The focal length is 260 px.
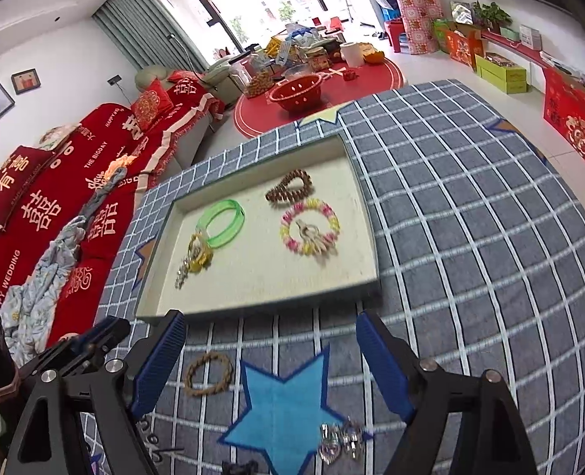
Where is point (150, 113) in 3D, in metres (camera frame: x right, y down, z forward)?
(-1.195, -1.086, 1.757)

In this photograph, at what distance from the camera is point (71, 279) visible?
779 mm

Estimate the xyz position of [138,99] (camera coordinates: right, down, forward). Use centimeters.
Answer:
(-135.8, -128.5, 175.0)

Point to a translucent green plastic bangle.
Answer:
(222, 223)

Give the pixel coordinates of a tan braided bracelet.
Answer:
(208, 375)

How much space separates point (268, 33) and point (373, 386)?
4.907m

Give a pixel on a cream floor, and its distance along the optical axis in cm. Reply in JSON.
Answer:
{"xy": [261, 291], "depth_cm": 25.5}

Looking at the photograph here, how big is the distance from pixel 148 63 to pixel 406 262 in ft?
12.256

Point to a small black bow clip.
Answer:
(240,470)

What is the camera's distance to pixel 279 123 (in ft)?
2.455

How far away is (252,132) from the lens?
0.789 meters

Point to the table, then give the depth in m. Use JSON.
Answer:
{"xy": [463, 233], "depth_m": 0.200}

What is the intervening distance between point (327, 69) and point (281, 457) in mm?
1187

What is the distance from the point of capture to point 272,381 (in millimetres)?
196

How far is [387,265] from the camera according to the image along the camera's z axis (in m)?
0.218

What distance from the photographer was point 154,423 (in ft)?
0.660

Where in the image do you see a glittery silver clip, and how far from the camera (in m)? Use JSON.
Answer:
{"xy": [182, 274], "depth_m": 0.313}

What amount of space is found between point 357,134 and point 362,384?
323mm

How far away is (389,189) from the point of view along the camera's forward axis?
0.266 meters

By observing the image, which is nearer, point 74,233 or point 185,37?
point 74,233

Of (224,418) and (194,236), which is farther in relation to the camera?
(194,236)

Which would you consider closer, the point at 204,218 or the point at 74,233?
the point at 204,218

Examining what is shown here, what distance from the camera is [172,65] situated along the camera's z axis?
2.478 m
